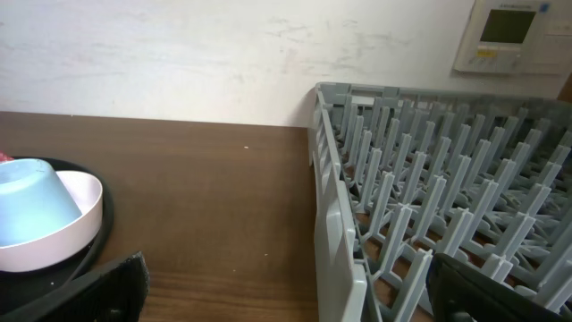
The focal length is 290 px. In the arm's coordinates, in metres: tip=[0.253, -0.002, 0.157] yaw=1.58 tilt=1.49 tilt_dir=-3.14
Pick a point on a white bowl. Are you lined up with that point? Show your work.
White bowl: at (32, 255)
Spot straight below the gripper: below the image
Error right in the image ≈ -0.221 m
Error up in the image ≈ 0.117 m
Image right, in the arm's axes = (cos(yaw), sin(yaw)) = (cos(1.58), sin(1.58)) = (-0.009, 1.000)
Image up, in the arm's axes = (-sin(yaw), cos(yaw)) = (-1.000, -0.009)
Move = error right * image right + error up * image up = -0.221 * (-0.009, 1.000) + 0.117 * (-1.000, -0.009) = (-0.115, -0.222) m
Target = tip + move = (0.253, -0.002) + (-0.115, -0.222) = (0.138, -0.224) m
Distance to move = sqrt((-0.115)^2 + (-0.222)^2) = 0.250 m
Lined up (within 0.02 m)? 0.250 >= 0.02, so no
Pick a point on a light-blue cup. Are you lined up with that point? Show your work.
Light-blue cup: at (38, 207)
Spot straight below the gripper: below the image
Error right in the image ≈ -0.221 m
Error up in the image ≈ 0.142 m
Image right, in the arm's axes = (cos(yaw), sin(yaw)) = (cos(1.58), sin(1.58)) = (-0.009, 1.000)
Image up, in the arm's axes = (-sin(yaw), cos(yaw)) = (-1.000, -0.009)
Move = error right * image right + error up * image up = -0.221 * (-0.009, 1.000) + 0.142 * (-1.000, -0.009) = (-0.140, -0.222) m
Target = tip + move = (0.253, -0.002) + (-0.140, -0.222) = (0.113, -0.224) m
Distance to move = sqrt((-0.140)^2 + (-0.222)^2) = 0.262 m
Lined up (within 0.02 m)? 0.262 >= 0.02, so no
